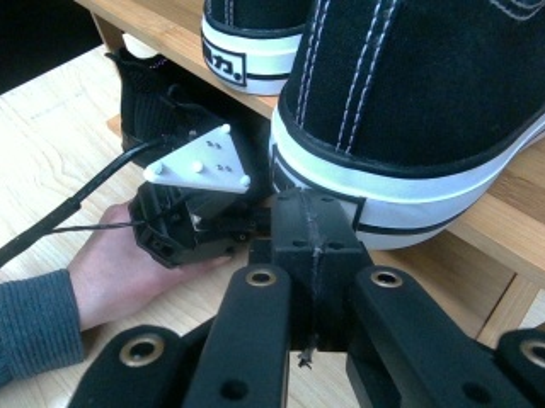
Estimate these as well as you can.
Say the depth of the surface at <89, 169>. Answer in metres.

0.418 metres.

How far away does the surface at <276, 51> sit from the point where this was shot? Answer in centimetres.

16.9 centimetres.

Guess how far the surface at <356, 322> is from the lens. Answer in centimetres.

7.7 centimetres.

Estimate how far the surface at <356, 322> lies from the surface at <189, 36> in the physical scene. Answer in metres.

0.206 metres.

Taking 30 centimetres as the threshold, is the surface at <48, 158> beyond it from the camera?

Yes.

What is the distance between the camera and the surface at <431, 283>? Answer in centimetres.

32.5 centimetres.

